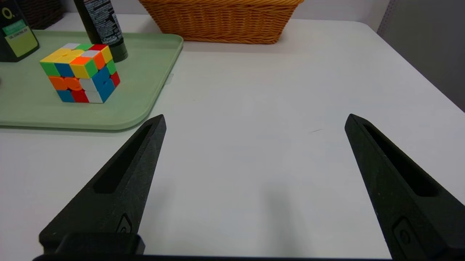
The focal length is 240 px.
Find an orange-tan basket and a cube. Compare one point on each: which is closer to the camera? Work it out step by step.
Orange-tan basket: pixel (221, 19), depth ≈ 40.7 cm
Cube: pixel (80, 72), depth ≈ 26.6 cm
Compare the depths: 26.6 < 40.7
Closer to the camera: cube
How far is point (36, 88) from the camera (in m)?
0.319
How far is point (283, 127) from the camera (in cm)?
27.0
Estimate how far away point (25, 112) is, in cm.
28.2
